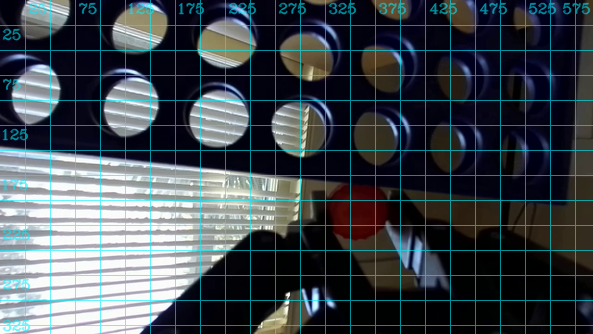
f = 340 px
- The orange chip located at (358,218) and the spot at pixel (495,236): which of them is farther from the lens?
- The orange chip located at (358,218) is the farther one.
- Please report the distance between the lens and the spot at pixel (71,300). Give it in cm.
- I'd say 55.5 centimeters.
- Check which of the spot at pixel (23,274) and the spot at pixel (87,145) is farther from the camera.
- The spot at pixel (23,274), it's more distant.
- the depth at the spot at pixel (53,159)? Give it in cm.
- Approximately 52.7 centimeters.
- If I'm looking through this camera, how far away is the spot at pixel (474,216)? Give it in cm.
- It's about 111.5 centimeters away.
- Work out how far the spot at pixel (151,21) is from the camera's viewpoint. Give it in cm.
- Close to 58.9 centimeters.
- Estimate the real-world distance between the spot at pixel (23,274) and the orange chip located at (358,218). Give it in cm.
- About 59.3 centimeters, straight-line.
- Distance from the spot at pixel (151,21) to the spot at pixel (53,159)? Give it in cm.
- Just about 27.8 centimeters.
